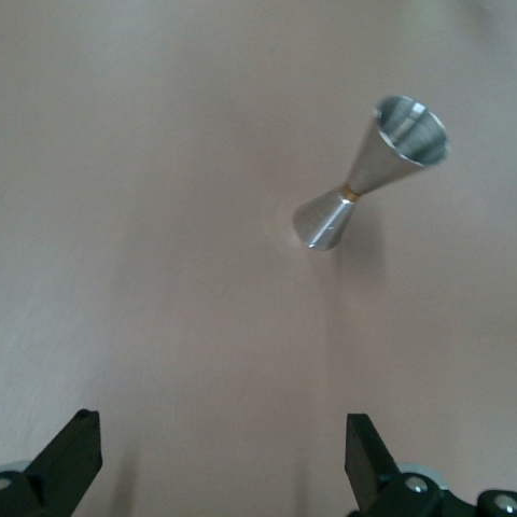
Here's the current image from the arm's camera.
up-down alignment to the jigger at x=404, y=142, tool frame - 12.4cm up.
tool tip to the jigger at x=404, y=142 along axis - 8.5cm.
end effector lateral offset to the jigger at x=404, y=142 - 9.8cm to the right.
